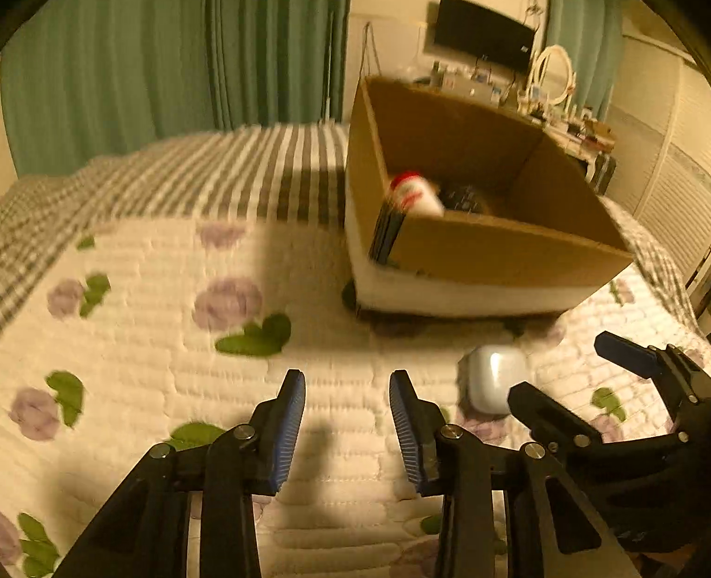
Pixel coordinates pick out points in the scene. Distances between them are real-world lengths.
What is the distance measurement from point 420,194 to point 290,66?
1906 millimetres

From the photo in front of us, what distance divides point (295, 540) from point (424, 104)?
33.2cm

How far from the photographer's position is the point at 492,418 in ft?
0.521

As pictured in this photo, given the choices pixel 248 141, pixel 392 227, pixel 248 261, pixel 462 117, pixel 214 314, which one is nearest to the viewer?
pixel 392 227

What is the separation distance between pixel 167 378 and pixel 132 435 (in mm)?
43

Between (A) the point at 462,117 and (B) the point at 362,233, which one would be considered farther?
(A) the point at 462,117

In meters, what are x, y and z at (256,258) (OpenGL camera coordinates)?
(-0.072, 0.023, -0.202)

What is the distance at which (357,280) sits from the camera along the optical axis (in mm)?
167

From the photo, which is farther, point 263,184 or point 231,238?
point 263,184

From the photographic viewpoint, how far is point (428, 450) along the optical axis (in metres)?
0.067

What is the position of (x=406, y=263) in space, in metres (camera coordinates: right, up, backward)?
(0.024, 0.012, -0.133)

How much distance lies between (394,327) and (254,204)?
15.9 centimetres

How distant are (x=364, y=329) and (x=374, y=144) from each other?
0.371 feet

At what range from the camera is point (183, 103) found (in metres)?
1.139

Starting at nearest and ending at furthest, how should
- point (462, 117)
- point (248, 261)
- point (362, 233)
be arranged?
point (362, 233), point (248, 261), point (462, 117)

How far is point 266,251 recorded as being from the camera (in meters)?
0.208

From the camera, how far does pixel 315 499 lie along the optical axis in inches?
4.49

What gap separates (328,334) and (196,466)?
12.4cm

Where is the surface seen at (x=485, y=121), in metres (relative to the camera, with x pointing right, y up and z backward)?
(0.134, 0.172, -0.235)

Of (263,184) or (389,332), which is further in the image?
(263,184)

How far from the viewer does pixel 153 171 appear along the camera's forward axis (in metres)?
0.263

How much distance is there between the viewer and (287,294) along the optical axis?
7.46 inches

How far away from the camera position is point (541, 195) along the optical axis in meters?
0.251
